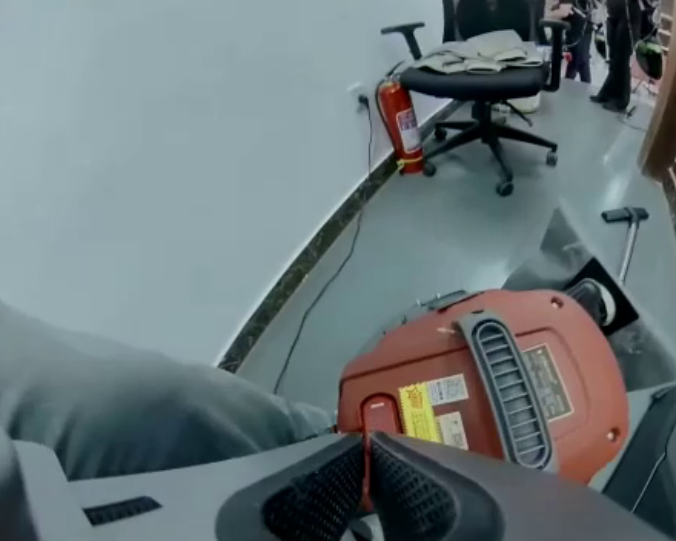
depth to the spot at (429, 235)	0.870 meters
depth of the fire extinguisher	0.964 meters
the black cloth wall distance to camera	no black cloth wall visible
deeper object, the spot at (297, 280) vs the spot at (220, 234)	the spot at (297, 280)
